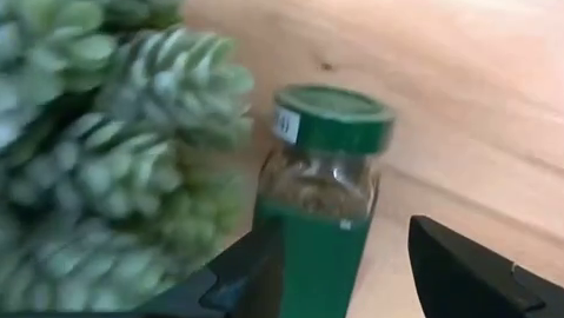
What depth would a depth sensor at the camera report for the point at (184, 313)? 0.056 metres
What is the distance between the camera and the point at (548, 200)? 0.160 metres
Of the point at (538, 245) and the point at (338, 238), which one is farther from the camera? the point at (538, 245)
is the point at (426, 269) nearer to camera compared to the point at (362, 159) yes
